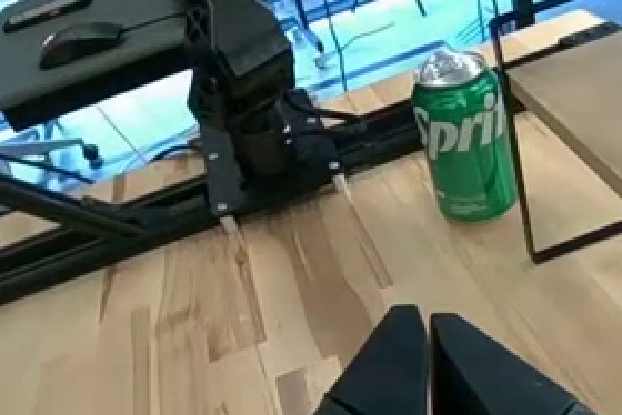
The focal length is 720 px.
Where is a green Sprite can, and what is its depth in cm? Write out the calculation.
Location: (460, 114)
Edge pixels: (447, 49), (482, 221)
Apparent size = sqrt((482 - 447)^2 + (221 - 49)^2) = 176 px
True size ≈ 13.2 cm
Distance from the camera = focal length * true size / apparent size = 720 * 13.2 / 176 = 54.0 cm
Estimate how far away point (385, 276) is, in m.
0.543
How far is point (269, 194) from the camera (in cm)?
65.3
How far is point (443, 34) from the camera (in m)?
3.079
